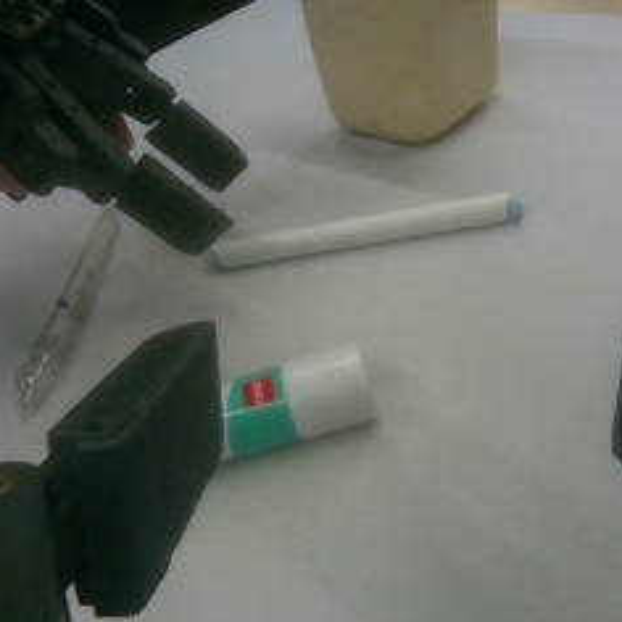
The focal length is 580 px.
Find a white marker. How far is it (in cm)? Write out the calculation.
Pixel: (491, 209)
Endpoints: (209, 256), (524, 204)
Size in pixels = sqrt((524 - 209)^2 + (256 - 204)^2) = 319 px
Actual size ≈ 14.6 cm
Distance = focal length * actual size / size in pixels = 580 * 14.6 / 319 = 26.5 cm
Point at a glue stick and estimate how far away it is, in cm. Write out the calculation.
Pixel: (301, 399)
Endpoints: (279, 367), (300, 438)
Size in pixels = sqrt((300 - 279)^2 + (438 - 367)^2) = 74 px
Actual size ≈ 2.3 cm
Distance = focal length * actual size / size in pixels = 580 * 2.3 / 74 = 18.0 cm
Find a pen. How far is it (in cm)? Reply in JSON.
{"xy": [69, 314], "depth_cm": 26.1}
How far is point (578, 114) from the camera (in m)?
0.311
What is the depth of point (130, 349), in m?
0.245
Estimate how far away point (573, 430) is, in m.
0.175
